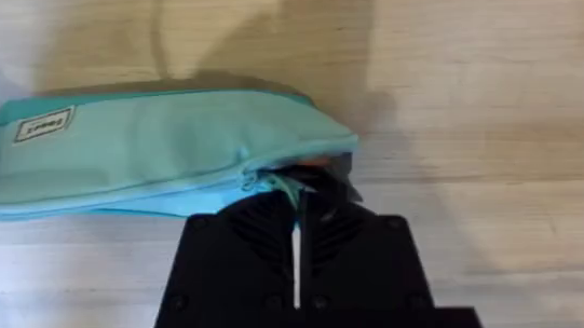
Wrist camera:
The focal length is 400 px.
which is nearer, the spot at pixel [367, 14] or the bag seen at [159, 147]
bag seen at [159, 147]
